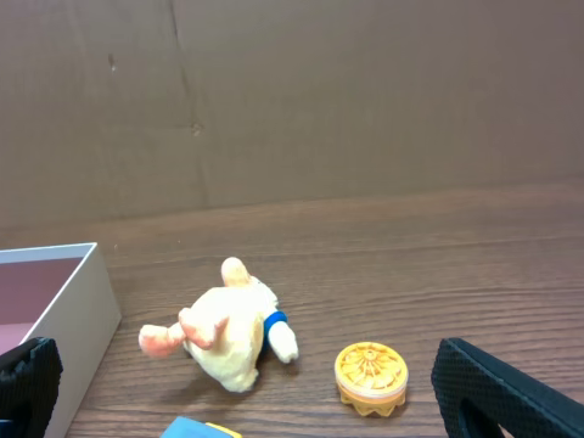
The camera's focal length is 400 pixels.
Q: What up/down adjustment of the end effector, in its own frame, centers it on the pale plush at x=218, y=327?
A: Down by 11.7 centimeters
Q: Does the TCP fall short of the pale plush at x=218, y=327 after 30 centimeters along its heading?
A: No
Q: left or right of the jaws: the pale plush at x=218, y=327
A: left
